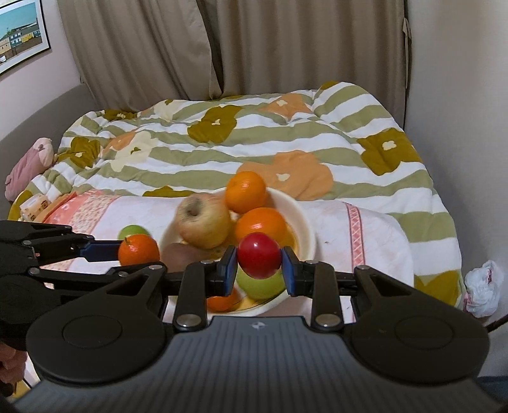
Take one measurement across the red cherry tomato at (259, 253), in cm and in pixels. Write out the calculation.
True span ≈ 2.5 cm
Edge pixels: (245, 273), (271, 238)
Span in the image = √((271 − 245)² + (273 − 238)²) = 44 px
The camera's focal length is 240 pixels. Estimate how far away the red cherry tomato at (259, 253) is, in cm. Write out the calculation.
Depth = focal length × true span ÷ span in the image = 240 × 2.5 ÷ 44 = 13.6 cm
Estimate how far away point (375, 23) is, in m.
0.86
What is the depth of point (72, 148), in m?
1.02
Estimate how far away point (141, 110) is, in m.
1.48
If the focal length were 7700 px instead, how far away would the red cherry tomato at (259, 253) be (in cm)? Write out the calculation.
Depth = focal length × true span ÷ span in the image = 7700 × 2.5 ÷ 44 = 437.5 cm
